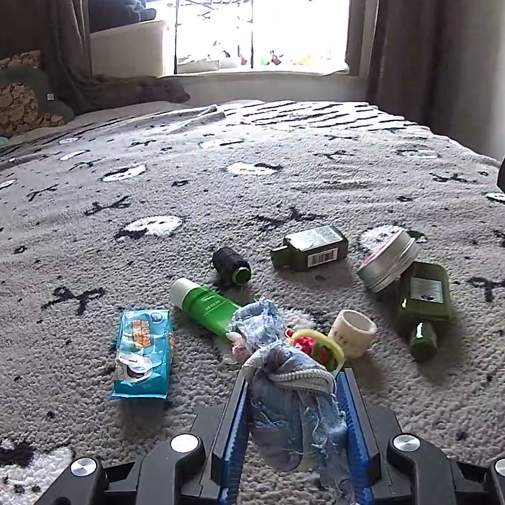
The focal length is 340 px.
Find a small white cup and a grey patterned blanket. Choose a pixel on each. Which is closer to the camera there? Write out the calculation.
Small white cup: at (351, 330), depth ≈ 26.0 cm
Grey patterned blanket: at (75, 214), depth ≈ 46.1 cm
Depths: 26.0 < 46.1
Closer: small white cup
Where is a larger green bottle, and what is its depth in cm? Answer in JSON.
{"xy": [423, 305], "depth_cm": 28.4}
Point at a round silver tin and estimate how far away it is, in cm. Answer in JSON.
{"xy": [387, 262], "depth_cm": 30.7}
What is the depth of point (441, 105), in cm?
158.4
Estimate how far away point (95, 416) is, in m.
0.211
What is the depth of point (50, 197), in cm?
51.3
